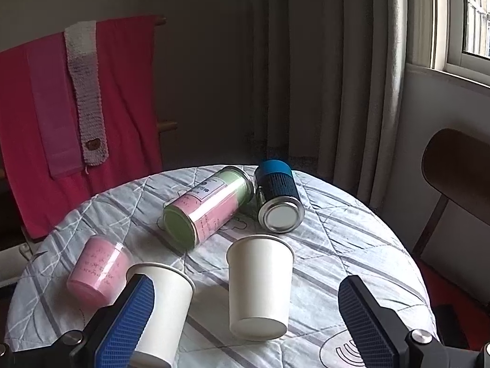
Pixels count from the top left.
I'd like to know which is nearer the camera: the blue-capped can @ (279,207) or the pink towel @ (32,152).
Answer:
The blue-capped can
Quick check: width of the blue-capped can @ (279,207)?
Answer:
2.3 in
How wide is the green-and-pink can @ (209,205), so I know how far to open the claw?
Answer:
2.6 in
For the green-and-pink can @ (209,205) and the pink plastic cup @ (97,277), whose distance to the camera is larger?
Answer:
The green-and-pink can
